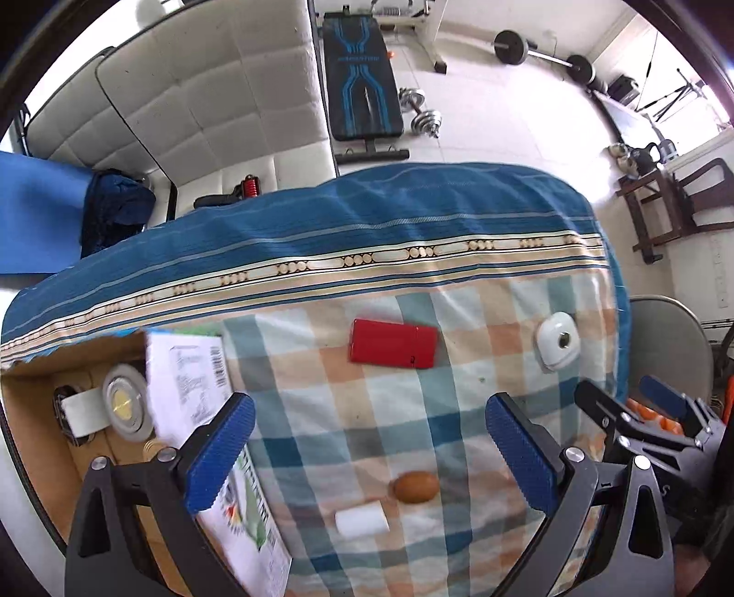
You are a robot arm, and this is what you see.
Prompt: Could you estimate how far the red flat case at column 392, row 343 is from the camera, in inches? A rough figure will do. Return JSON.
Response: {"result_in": 9}

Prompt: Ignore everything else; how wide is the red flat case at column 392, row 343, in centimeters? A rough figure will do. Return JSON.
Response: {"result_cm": 4}

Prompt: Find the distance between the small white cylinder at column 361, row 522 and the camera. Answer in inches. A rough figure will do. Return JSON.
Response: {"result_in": 8}

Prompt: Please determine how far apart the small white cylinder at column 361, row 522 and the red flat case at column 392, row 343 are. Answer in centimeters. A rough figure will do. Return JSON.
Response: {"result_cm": 16}

